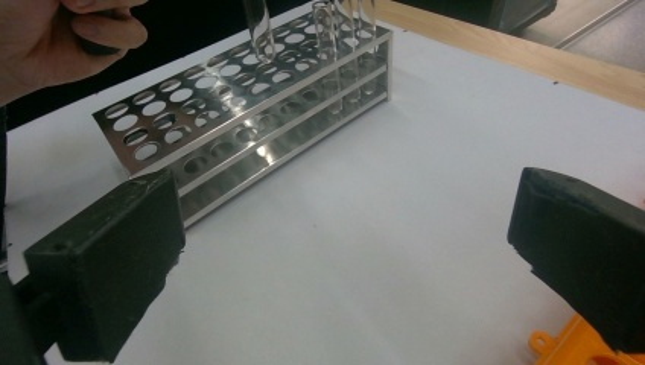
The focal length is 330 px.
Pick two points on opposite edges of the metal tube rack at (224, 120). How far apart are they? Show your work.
Actual size ≈ 11.5 cm
Edge pixels: (230, 50), (285, 160)
Size in the image = √((285 − 230)² + (160 − 50)²) = 123 px
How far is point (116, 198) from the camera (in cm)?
7.0
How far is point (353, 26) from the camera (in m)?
0.293
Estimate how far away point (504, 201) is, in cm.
24.6
